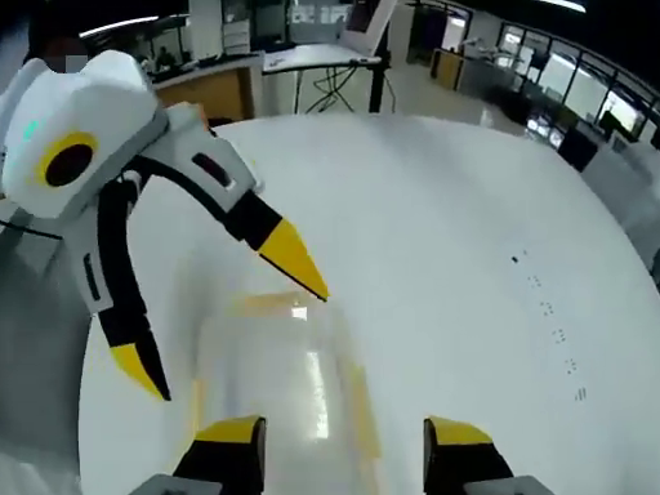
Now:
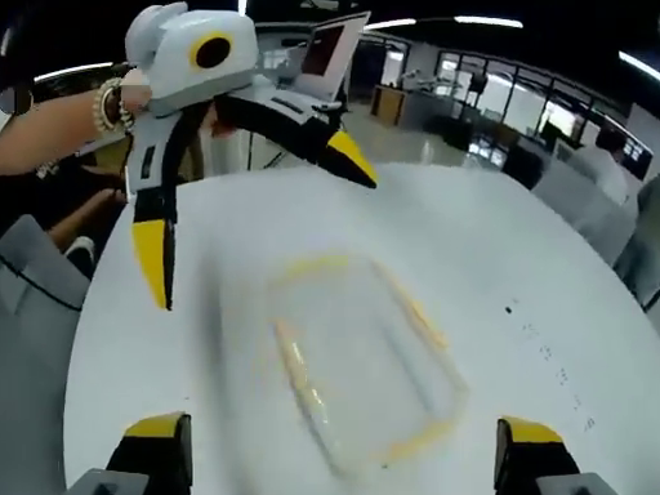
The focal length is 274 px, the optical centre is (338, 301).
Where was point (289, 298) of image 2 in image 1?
[306, 217]
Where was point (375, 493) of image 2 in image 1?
[343, 389]
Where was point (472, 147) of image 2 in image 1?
[530, 123]
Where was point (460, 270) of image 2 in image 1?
[474, 216]
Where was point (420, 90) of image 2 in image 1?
[482, 59]
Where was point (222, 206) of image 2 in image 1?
[262, 143]
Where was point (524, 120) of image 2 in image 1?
[585, 105]
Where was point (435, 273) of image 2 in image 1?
[447, 214]
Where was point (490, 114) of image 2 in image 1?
[551, 93]
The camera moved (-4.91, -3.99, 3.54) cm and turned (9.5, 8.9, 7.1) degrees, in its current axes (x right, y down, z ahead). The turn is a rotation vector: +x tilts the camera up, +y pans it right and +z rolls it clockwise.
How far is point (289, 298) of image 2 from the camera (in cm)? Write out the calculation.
Match in image 1: (306, 217)
Lens distortion: small
With the camera's turn undone = (306, 217) rotated by (-9.5, -8.9, -7.1) degrees = (256, 270)
Parallax in x = 256 - 289 = -33 px
Pixels from centre = 256 - 338 = -82 px
Depth = (focal length * move right - pixels from centre * move ahead) / parallax = (274 * (-4.91) - (-82) * 3.54) / (-33) = (-1345.34 - (-290.28)) / (-33) = -1055.06 / (-33) = 32.0 cm
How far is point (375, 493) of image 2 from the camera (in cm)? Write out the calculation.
Match in image 1: (343, 389)
Lens distortion: too large to triangulate
Depth by eye ~ 18.4 cm
